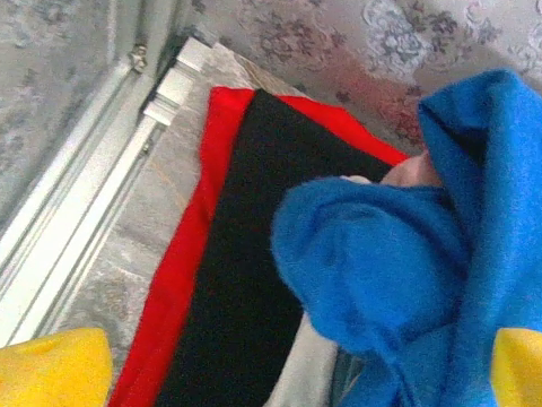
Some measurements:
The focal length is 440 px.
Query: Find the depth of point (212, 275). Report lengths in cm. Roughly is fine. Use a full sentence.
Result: In camera coordinates, point (212, 275) has a depth of 21 centimeters.
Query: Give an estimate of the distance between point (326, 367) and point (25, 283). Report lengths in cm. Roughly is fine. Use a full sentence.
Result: Between point (326, 367) and point (25, 283), the distance is 19 centimeters.
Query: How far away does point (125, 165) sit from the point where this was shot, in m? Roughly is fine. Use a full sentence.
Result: The estimated depth of point (125, 165) from the camera is 0.29 meters.
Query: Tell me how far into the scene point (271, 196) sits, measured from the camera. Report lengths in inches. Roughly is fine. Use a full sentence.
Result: The distance between the lens and point (271, 196) is 9 inches.
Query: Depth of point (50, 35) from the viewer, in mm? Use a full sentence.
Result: Point (50, 35) sits 195 millimeters from the camera.
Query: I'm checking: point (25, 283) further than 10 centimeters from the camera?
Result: Yes.
